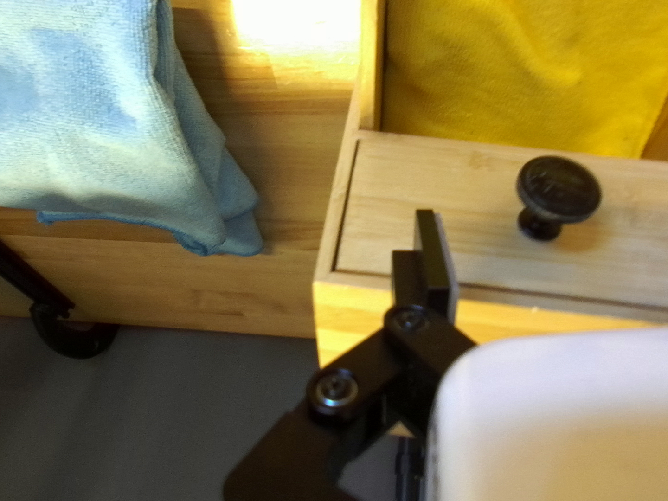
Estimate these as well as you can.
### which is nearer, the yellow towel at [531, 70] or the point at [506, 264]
the point at [506, 264]

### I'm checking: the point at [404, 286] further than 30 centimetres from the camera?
nope

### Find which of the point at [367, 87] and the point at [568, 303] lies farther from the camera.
the point at [367, 87]

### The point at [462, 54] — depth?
23.3 centimetres

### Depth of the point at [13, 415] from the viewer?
64.4 centimetres

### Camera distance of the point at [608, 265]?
18.3 centimetres

